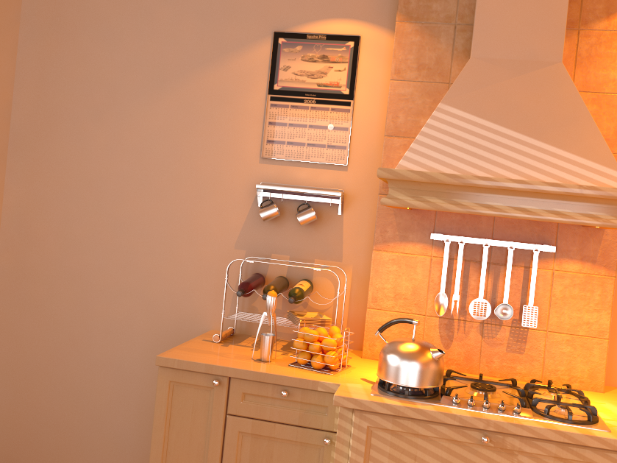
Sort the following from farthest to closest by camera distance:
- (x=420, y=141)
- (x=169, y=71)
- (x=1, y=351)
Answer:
(x=1, y=351) > (x=169, y=71) > (x=420, y=141)

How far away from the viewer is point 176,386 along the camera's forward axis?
2577 mm

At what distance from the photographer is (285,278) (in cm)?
304

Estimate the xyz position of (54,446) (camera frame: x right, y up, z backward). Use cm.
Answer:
(-129, -109, -335)

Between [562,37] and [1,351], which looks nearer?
[562,37]

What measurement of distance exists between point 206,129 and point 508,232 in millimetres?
1488

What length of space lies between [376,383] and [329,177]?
3.37 ft

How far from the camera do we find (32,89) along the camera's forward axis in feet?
11.0

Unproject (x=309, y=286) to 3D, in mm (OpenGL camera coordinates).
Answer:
(4, -250, -2965)

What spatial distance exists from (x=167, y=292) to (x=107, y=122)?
2.95ft

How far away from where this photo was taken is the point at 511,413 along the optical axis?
2.22 m

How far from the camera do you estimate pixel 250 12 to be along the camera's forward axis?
3.10 m

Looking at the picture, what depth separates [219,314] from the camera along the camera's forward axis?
3.16m

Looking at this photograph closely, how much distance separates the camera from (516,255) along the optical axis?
272cm

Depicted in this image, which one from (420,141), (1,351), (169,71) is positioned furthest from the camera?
(1,351)

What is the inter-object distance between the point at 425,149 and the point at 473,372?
3.37ft

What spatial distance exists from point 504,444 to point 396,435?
1.16 ft

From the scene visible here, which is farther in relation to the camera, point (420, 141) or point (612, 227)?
point (420, 141)

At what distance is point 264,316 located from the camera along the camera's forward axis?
265cm

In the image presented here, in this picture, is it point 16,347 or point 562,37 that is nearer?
point 562,37

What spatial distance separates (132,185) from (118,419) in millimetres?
1162

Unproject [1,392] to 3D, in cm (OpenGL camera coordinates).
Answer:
(-158, -83, -341)

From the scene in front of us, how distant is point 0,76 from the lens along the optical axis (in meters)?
3.26
